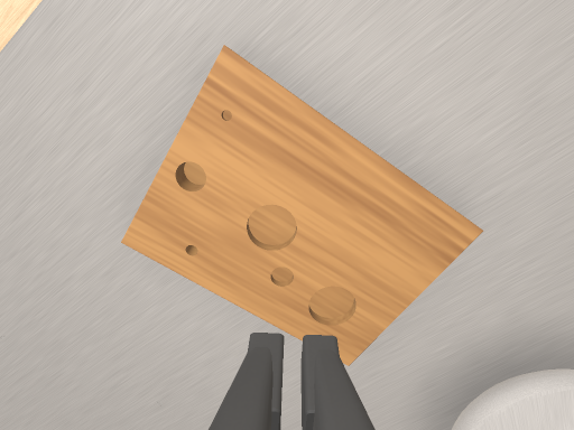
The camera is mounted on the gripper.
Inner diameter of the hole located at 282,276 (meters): 0.014
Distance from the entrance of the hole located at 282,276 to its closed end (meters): 0.005
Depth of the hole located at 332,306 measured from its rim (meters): 0.008
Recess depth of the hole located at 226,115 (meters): 0.003
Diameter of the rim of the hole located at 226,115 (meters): 0.005
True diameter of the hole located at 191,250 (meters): 0.007
